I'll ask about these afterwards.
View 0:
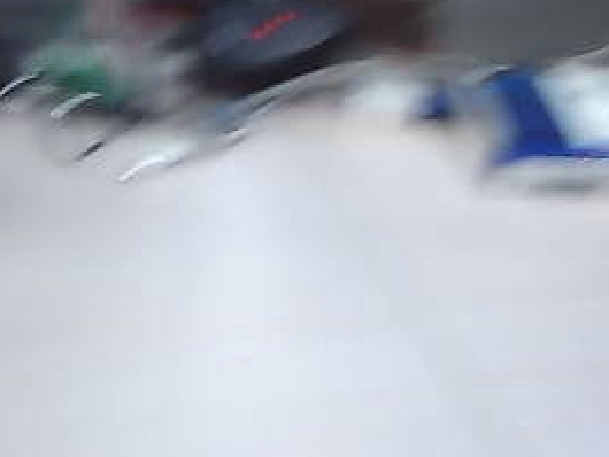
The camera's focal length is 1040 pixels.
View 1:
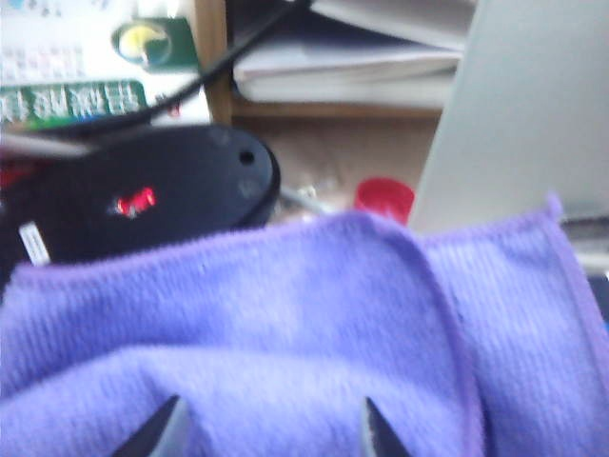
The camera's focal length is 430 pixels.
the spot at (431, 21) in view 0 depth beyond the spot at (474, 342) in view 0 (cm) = 24.9
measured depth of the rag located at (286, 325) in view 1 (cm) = 12.8
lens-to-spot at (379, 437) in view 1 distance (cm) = 8.2
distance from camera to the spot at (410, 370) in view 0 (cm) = 43.7
